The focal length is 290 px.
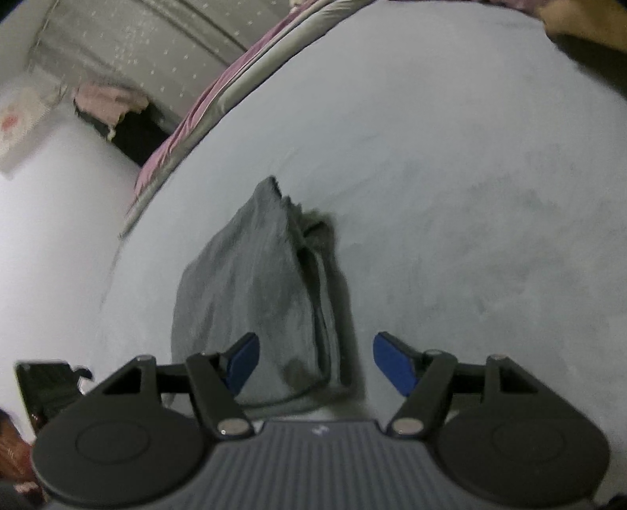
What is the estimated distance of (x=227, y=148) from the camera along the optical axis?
643 millimetres

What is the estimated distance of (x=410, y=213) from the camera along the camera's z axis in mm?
190

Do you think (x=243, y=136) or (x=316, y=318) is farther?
(x=243, y=136)

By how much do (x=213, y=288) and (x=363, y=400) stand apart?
0.530ft

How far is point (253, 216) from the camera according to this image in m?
0.243

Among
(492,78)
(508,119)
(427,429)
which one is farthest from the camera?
(492,78)

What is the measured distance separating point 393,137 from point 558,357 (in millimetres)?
216

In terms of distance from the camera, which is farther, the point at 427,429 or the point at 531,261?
the point at 531,261

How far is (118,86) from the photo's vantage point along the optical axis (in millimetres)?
1964

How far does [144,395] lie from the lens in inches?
2.36

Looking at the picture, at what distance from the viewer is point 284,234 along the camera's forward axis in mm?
207

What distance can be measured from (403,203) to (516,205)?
0.265 ft

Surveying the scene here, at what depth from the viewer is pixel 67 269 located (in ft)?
5.189

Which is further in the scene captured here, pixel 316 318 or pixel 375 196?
pixel 375 196

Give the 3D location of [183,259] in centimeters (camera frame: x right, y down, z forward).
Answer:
(-21.9, 0.6, 46.1)

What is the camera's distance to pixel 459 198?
0.167 m

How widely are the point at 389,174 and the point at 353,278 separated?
9.1 cm

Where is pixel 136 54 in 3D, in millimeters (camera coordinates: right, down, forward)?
(-1541, -1766, 1762)

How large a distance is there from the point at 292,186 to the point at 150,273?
467 mm

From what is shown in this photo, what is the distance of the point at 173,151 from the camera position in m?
1.104

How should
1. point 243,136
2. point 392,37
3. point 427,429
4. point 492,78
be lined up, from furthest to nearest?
point 243,136 → point 392,37 → point 492,78 → point 427,429

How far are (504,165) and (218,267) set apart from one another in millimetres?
241

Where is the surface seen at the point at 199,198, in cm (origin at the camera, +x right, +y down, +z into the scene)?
(-23.9, -12.1, 58.0)
